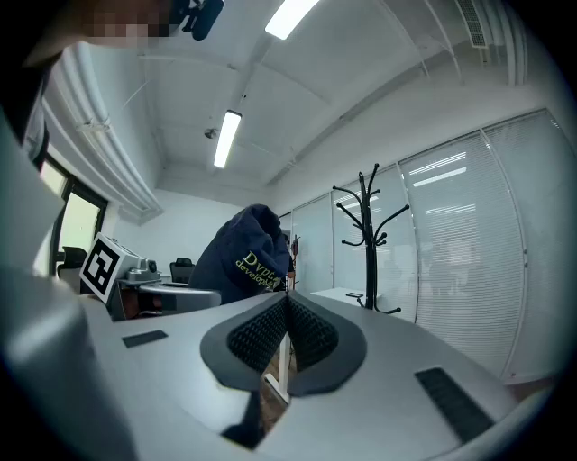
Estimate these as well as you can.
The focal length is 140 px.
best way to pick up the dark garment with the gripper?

Pinch a loose fold of fabric

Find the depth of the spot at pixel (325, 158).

226.6 cm

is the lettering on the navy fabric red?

No, it's yellow

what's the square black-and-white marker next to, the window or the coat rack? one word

Window

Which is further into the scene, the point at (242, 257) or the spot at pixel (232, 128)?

the spot at pixel (232, 128)

